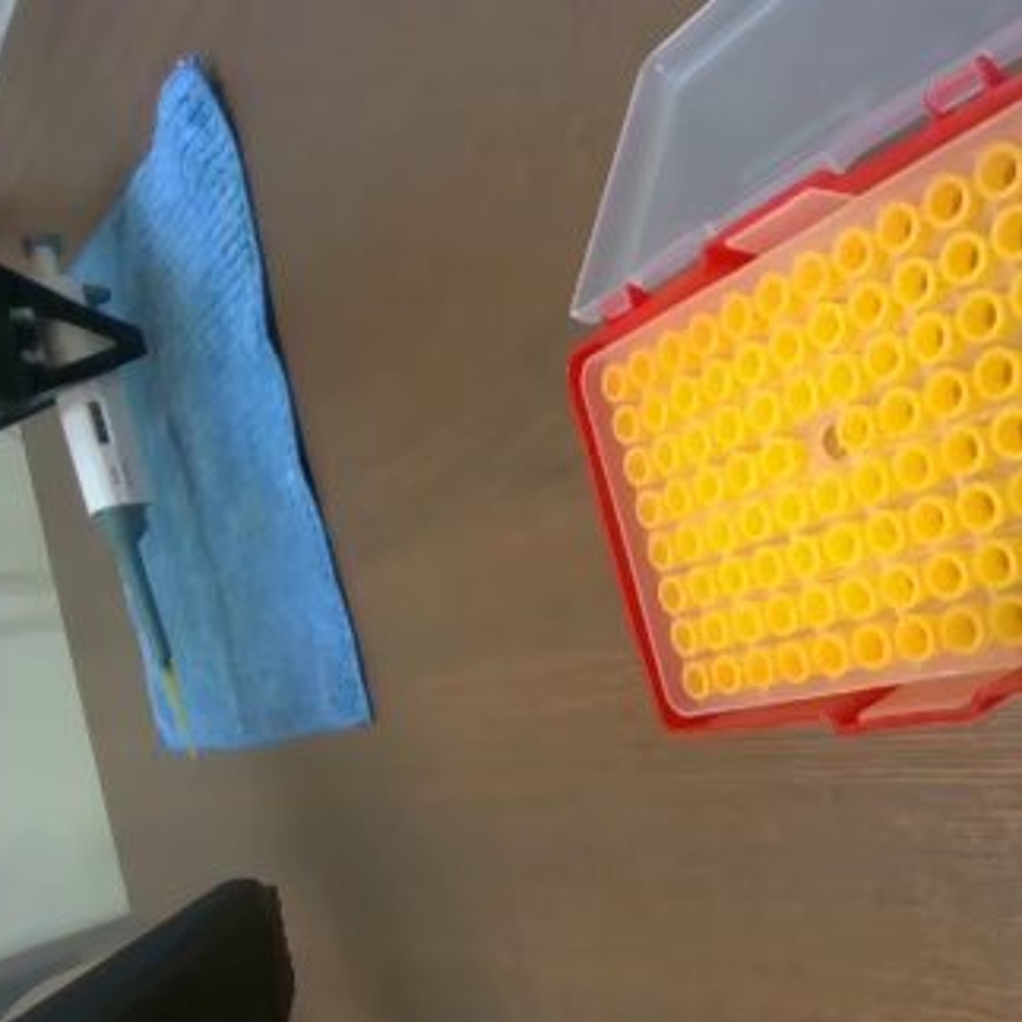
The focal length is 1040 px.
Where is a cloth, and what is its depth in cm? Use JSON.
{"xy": [235, 548], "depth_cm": 53.0}
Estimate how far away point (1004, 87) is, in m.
0.147
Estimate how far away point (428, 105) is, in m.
0.347
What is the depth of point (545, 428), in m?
0.331
